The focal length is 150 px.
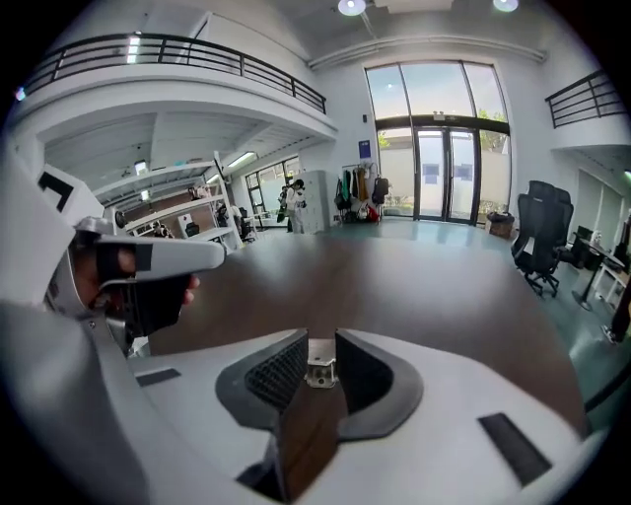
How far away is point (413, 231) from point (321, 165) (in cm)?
317.7

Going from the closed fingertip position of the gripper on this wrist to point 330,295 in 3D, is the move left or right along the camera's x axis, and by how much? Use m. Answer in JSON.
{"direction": "right", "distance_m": 0.035}

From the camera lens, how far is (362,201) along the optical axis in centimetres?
370.7

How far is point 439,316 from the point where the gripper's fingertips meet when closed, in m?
0.290

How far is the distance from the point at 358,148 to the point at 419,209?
2.340m

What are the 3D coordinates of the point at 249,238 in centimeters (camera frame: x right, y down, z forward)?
(-235.2, -57.2, 475.9)

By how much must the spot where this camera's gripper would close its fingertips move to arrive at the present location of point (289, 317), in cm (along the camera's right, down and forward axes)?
(-5.8, 8.1, 19.8)

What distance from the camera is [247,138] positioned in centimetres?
268.0

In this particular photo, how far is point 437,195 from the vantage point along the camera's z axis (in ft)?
10.391

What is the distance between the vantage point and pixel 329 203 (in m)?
4.495

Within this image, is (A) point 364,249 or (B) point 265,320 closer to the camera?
(B) point 265,320

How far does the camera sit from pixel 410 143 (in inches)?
115.55

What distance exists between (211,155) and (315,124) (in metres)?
2.915

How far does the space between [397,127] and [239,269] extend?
469.6 cm

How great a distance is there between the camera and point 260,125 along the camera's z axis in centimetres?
238.3

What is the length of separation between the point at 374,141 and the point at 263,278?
14.143 ft

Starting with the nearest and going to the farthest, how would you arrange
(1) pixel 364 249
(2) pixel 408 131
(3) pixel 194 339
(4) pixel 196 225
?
(3) pixel 194 339 < (1) pixel 364 249 < (2) pixel 408 131 < (4) pixel 196 225

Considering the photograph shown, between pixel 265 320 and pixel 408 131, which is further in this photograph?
pixel 408 131

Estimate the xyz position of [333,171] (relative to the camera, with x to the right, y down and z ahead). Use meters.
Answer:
(0.420, -2.448, 3.990)

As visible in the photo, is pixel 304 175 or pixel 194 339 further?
pixel 304 175

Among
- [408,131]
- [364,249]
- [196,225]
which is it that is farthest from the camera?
[196,225]

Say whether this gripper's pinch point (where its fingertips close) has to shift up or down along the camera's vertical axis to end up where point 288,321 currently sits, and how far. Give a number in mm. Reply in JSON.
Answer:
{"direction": "down", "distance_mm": 86}

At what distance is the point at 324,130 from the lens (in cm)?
305.3

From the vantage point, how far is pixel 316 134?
3051mm

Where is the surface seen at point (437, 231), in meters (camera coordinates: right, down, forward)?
(2.623, -0.531, 2.788)

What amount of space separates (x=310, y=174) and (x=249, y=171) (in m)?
3.272

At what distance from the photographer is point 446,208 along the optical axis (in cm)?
315.8
